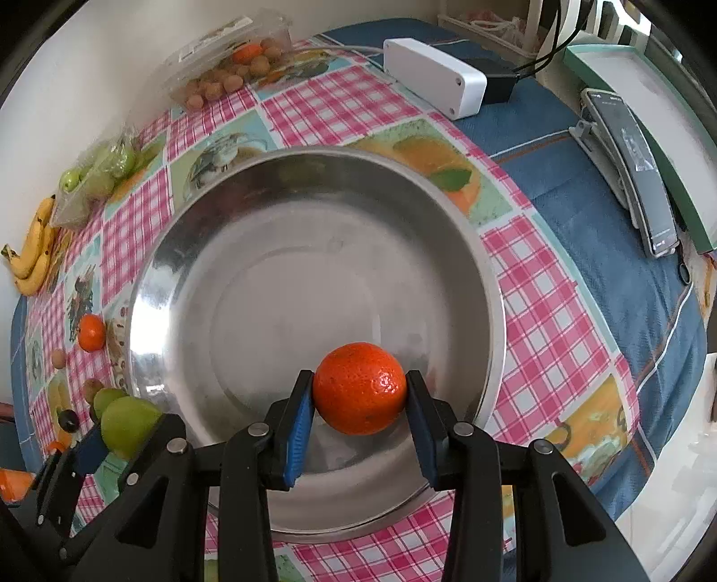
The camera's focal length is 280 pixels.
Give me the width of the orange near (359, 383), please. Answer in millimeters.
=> About 38 mm
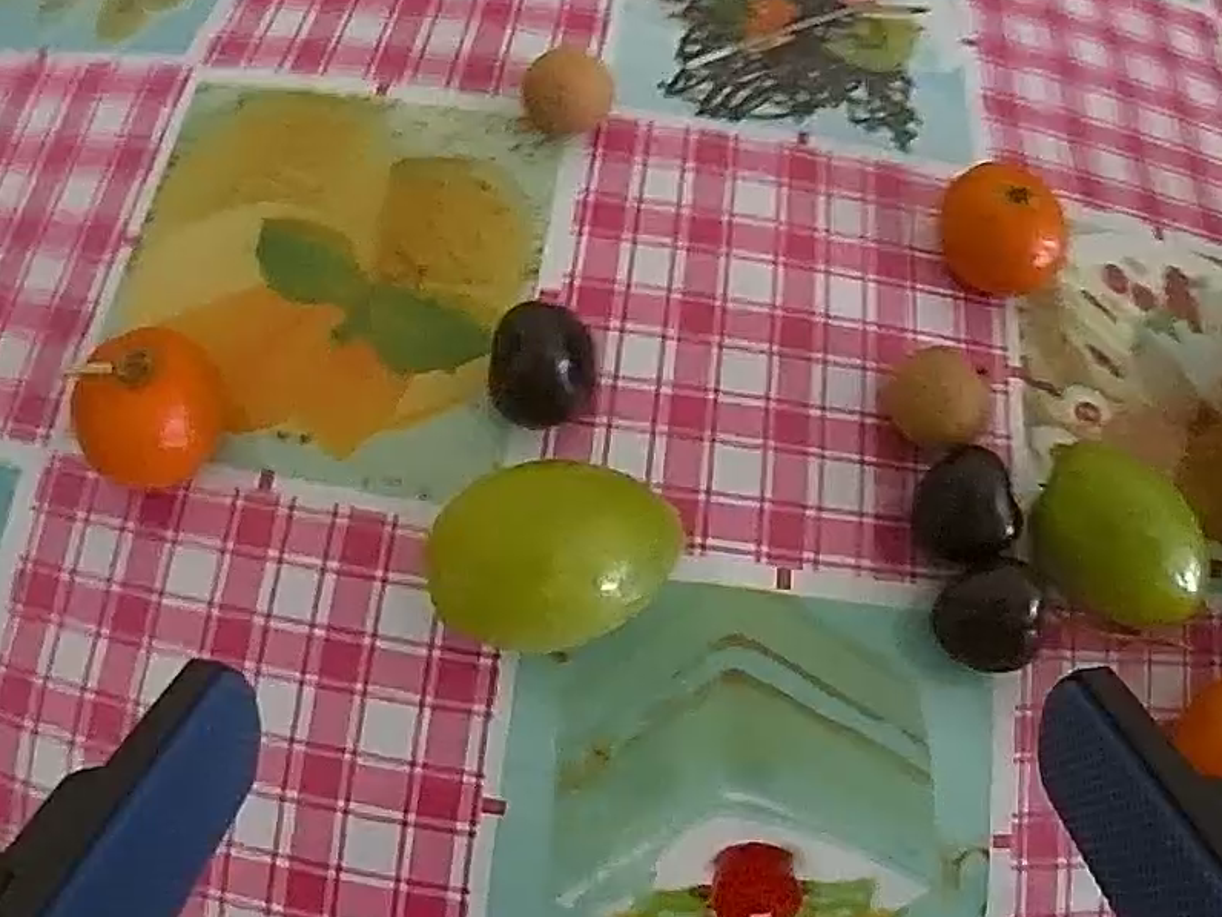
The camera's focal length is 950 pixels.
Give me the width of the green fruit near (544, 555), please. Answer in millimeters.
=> About 52 mm
